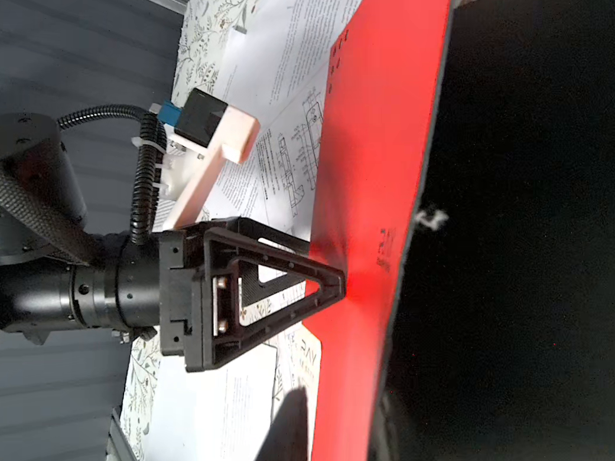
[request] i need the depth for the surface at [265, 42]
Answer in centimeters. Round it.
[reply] 45 centimeters
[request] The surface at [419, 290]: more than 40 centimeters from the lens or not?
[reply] nope
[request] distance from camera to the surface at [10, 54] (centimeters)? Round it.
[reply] 63 centimeters
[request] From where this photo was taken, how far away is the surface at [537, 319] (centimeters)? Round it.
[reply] 19 centimeters
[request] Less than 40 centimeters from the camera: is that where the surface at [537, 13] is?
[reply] yep
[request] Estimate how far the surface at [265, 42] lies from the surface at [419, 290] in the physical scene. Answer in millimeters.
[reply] 338 millimeters
